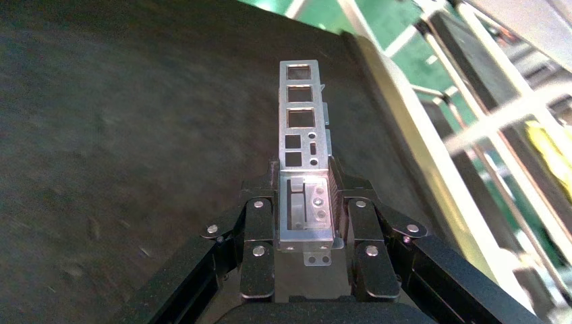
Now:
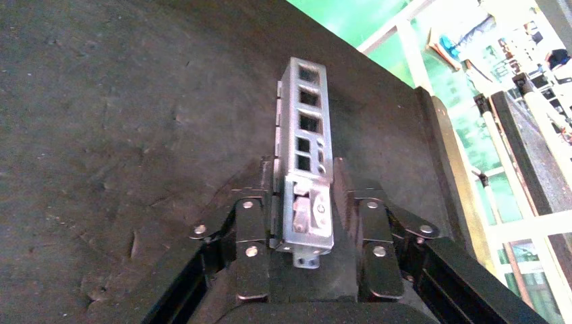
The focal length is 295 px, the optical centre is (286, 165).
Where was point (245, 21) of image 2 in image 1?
[150, 19]
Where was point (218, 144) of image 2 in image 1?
[156, 138]
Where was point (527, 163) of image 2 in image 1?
[473, 73]
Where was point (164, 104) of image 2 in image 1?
[95, 118]
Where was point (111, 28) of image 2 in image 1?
[20, 64]
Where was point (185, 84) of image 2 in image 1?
[109, 95]
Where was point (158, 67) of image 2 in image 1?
[78, 86]
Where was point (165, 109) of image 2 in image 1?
[97, 121]
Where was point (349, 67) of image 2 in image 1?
[266, 32]
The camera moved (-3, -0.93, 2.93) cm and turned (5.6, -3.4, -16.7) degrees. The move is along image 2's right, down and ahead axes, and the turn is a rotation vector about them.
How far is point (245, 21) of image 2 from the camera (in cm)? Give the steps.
Same point in image 1: (150, 19)
Lens distortion: small
Without the rotation = (150, 19) rotated by (-5.6, 3.4, 16.7) degrees = (216, 28)
Parallax in x = 216 - 245 = -29 px
Pixels from centre = 216 - 286 = -70 px
Depth = (focal length * move right - pixels from centre * move ahead) / parallax = (295 * (-3) - (-70) * 2.93) / (-29) = (-885 - (-205.1)) / (-29) = -679.9 / (-29) = 23.4 cm
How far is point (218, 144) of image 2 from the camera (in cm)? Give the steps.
Same point in image 1: (156, 138)
Lens distortion: small
Without the rotation = (156, 138) rotated by (-5.6, 3.4, 16.7) degrees = (186, 134)
Parallax in x = 186 - 218 = -32 px
Pixels from centre = 186 - 286 = -100 px
Depth = (focal length * move right - pixels from centre * move ahead) / parallax = (295 * (-3) - (-100) * 2.93) / (-32) = (-885 - (-293)) / (-32) = -592 / (-32) = 18.5 cm
